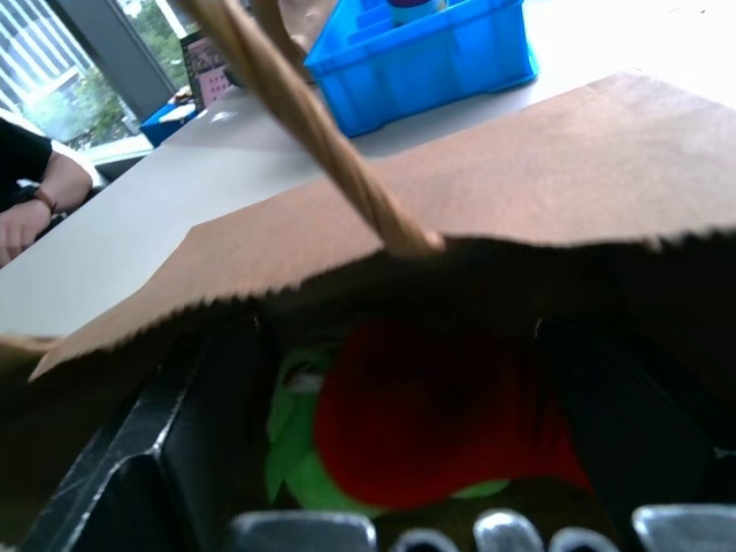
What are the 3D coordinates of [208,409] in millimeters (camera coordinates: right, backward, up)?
(-24, -72, -21)

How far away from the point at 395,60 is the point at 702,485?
0.36m

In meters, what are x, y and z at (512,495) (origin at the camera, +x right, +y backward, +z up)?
(0.040, -0.118, -0.058)

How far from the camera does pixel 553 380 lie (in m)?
0.09

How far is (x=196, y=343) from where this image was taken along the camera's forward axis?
3.02 inches

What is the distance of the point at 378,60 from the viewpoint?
0.36 meters

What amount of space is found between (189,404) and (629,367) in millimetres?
68

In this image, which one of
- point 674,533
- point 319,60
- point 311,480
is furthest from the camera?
point 319,60

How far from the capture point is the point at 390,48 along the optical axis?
352 millimetres

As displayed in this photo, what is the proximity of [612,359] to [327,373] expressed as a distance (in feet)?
0.31

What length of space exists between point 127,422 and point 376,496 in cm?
8.5

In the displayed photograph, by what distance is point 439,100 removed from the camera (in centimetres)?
38.0

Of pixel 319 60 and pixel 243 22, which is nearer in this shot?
pixel 243 22

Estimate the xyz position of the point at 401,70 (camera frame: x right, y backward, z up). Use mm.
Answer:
(33, -364, 166)

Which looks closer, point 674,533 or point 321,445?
point 674,533

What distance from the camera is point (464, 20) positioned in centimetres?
32.7

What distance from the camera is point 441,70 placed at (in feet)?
1.18

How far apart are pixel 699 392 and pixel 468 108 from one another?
1.110 feet

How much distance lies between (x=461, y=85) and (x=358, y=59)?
87mm

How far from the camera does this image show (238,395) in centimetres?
8.5

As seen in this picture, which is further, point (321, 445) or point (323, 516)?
point (321, 445)

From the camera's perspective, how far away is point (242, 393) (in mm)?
86

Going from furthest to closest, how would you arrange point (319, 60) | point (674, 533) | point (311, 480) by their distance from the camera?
1. point (319, 60)
2. point (311, 480)
3. point (674, 533)
